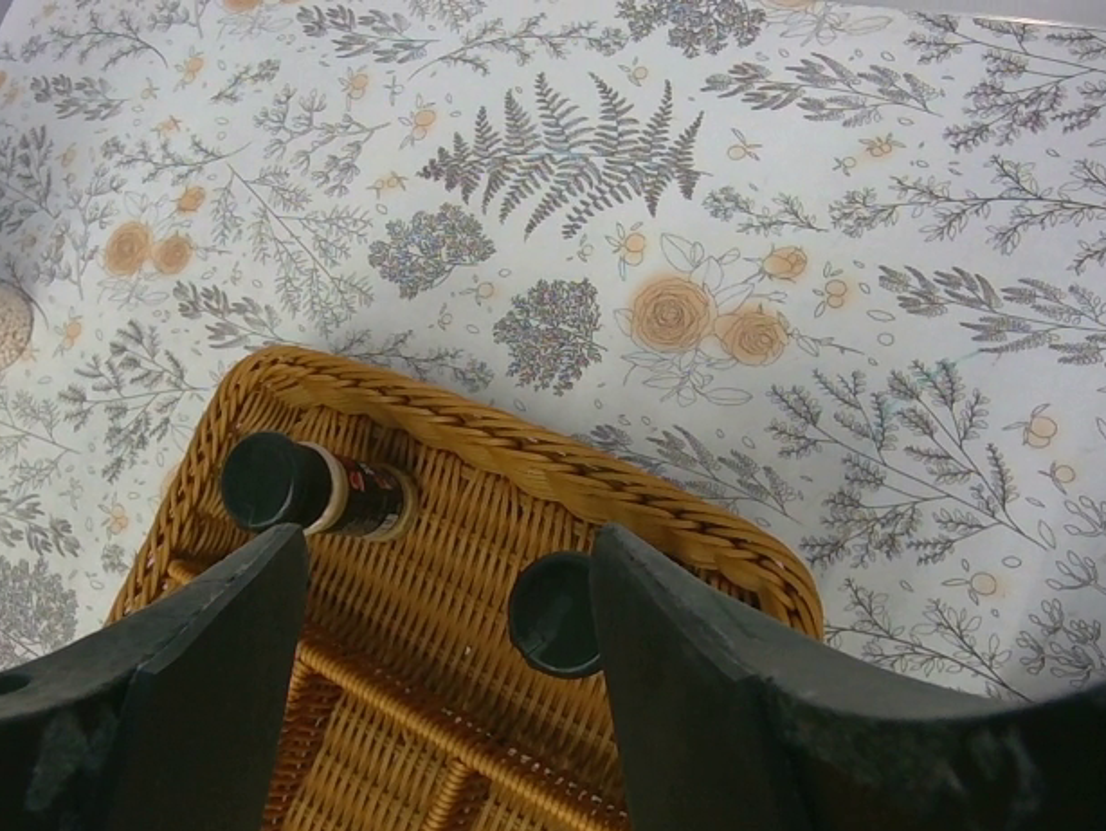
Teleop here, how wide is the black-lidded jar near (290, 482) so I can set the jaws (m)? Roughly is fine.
0.04
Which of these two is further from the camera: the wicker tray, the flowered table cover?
flowered table cover
